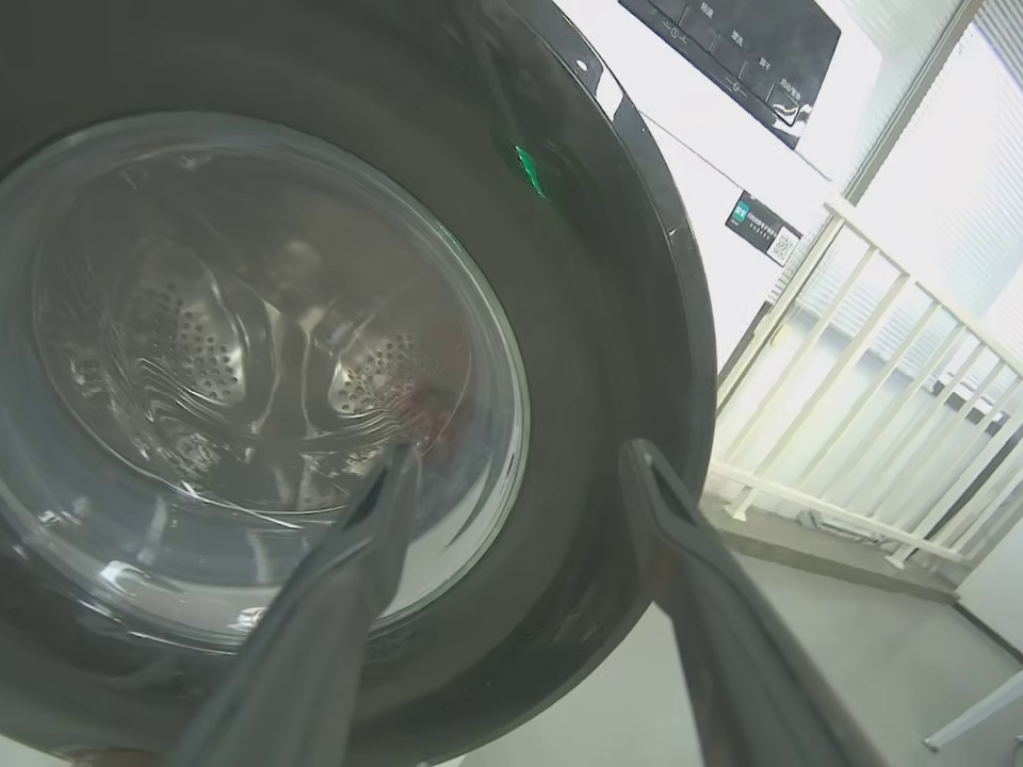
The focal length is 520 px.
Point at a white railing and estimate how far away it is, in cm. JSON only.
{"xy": [890, 435], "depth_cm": 179.1}
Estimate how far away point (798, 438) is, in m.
1.707
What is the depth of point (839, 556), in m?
1.829
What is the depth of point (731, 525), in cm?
164.5
